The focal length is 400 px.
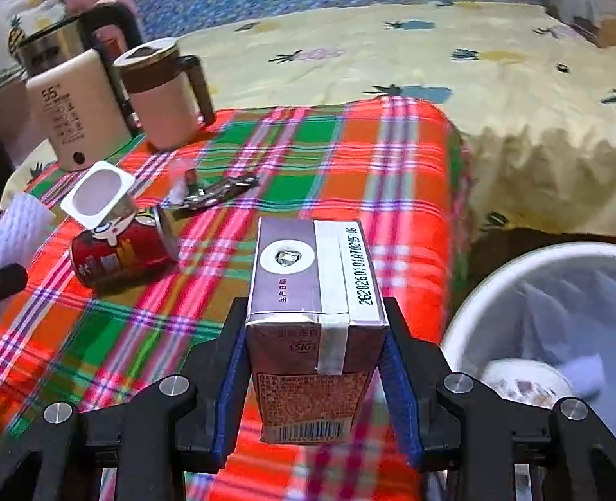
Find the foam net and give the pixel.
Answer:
(6, 245)

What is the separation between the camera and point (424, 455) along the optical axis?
65mm

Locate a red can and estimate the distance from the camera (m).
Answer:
[124,252], 0.289 m

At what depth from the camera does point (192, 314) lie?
0.914 feet

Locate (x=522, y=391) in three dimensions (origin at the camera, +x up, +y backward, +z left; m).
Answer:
(-0.109, -0.252, -0.159)

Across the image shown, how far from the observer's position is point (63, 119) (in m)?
0.458

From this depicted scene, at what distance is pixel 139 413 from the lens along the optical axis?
0.069m

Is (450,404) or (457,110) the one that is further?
(457,110)

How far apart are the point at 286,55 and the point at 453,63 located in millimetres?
458

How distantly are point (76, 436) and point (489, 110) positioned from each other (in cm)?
66.5

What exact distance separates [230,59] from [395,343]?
1.135 meters

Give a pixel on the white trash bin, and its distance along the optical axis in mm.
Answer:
[609,364], 257 mm

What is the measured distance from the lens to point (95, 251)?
0.931 ft

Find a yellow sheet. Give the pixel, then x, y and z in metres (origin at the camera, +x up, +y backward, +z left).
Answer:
[513, 107], at (0.230, -0.564, -0.344)

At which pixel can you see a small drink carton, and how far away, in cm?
(311, 300), 10.5 cm

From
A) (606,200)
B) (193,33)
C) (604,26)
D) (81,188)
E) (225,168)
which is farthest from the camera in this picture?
(193,33)

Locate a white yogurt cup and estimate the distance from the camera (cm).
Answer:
(99, 194), 32.0 cm

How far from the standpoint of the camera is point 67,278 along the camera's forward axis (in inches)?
13.06

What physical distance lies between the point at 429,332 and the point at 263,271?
158mm

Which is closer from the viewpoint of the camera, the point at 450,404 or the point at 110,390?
the point at 450,404

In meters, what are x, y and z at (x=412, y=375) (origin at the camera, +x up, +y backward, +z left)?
(-0.028, -0.083, -0.023)

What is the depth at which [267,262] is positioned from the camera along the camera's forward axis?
0.118m

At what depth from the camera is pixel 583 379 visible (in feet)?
0.857
